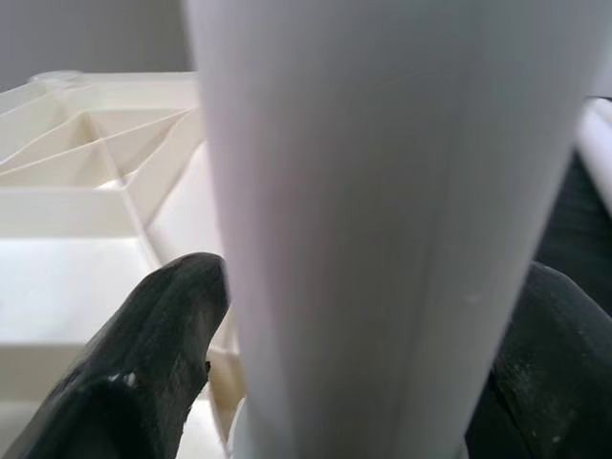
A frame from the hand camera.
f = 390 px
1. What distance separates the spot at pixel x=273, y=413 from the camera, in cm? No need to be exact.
about 7 cm
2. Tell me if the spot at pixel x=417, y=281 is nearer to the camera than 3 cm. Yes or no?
no
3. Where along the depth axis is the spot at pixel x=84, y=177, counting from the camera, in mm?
about 283 mm
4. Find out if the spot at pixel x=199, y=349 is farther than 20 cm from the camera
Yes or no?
no
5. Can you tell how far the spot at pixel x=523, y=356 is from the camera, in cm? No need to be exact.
about 7 cm
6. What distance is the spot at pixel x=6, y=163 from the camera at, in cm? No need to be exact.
about 29 cm
